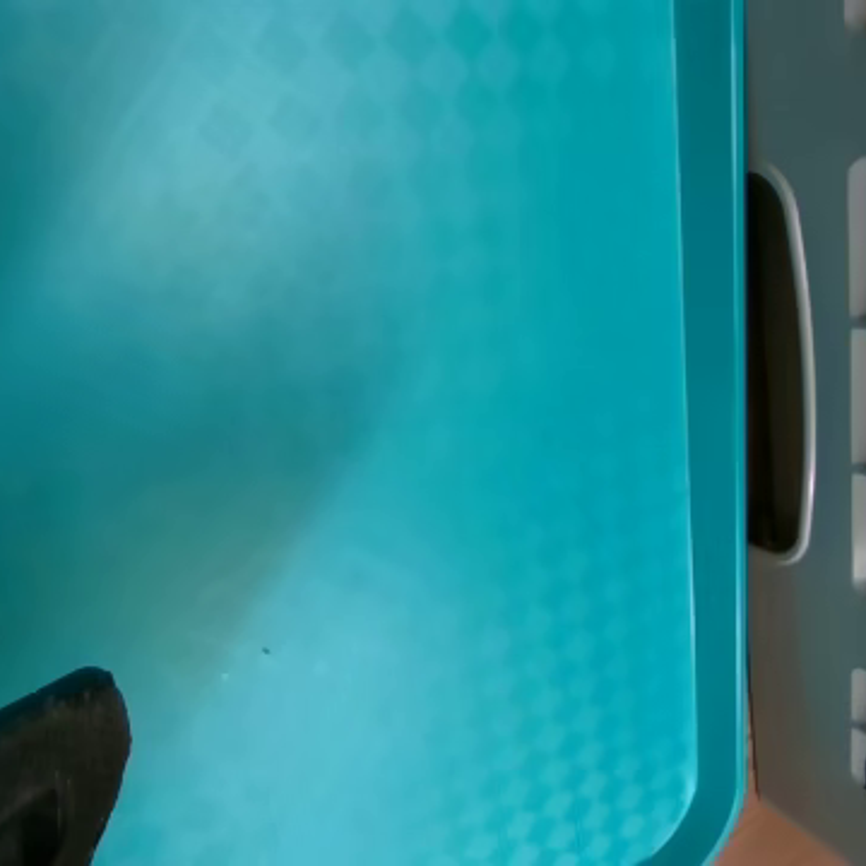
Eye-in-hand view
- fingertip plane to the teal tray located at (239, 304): 5.2 inches
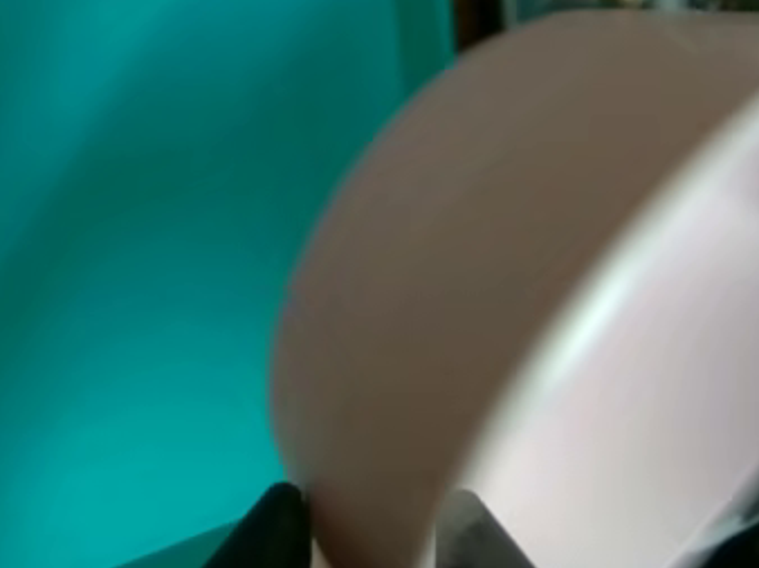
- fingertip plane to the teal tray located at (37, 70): 6.3 inches
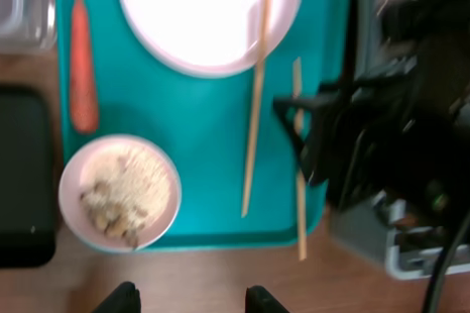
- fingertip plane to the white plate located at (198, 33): 12.2 inches
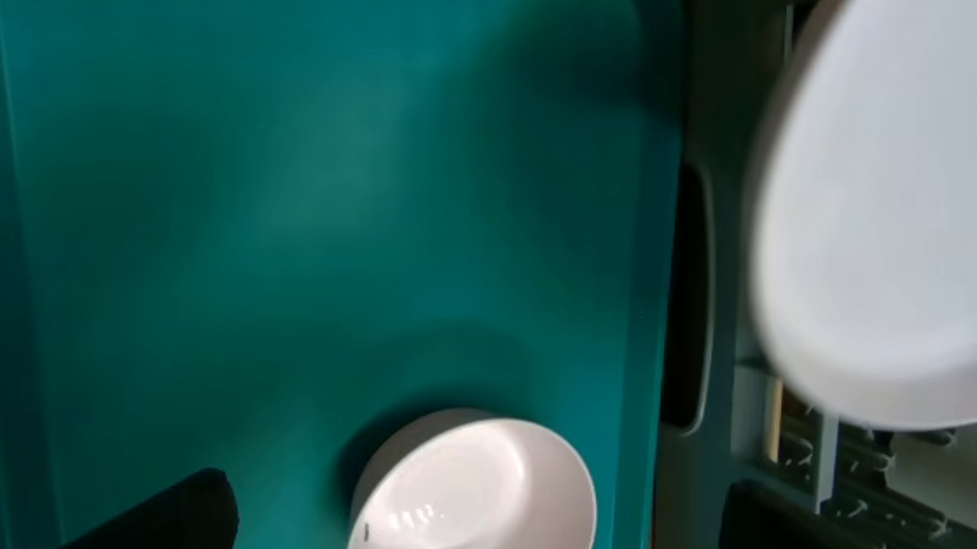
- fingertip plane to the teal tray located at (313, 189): 6.5 inches
